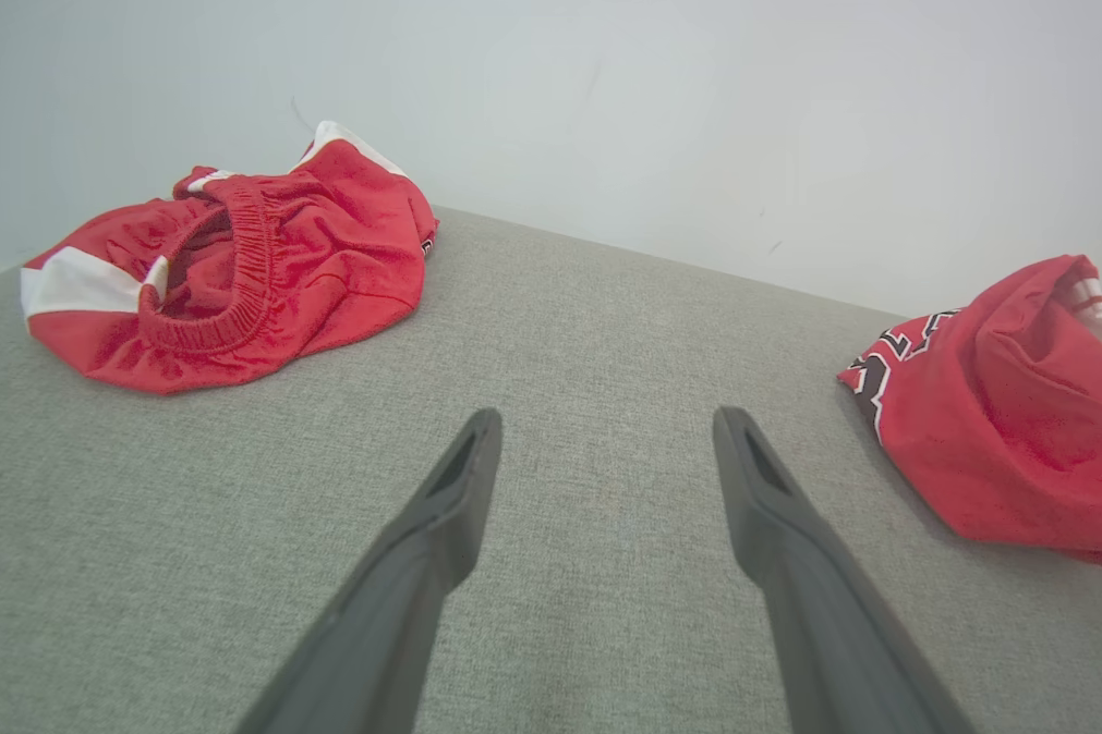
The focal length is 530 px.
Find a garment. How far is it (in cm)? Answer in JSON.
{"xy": [244, 274], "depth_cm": 25.9}
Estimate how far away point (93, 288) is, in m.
0.23
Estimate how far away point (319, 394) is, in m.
0.24
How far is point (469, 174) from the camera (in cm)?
63.6
